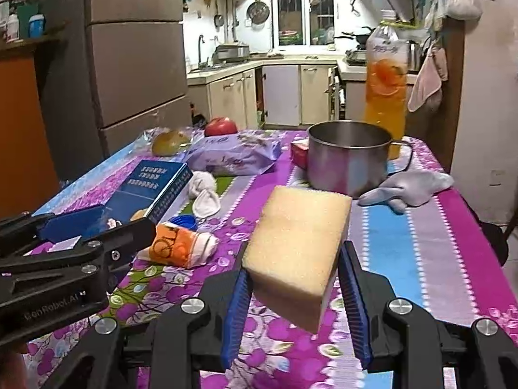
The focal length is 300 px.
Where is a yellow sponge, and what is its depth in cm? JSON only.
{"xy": [298, 241], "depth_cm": 10.0}
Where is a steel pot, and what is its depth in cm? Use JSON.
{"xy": [348, 154], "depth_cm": 41.5}
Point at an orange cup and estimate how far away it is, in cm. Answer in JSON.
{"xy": [177, 246], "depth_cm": 30.3}
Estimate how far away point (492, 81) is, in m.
1.179
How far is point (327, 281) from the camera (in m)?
0.091
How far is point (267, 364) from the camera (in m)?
0.207
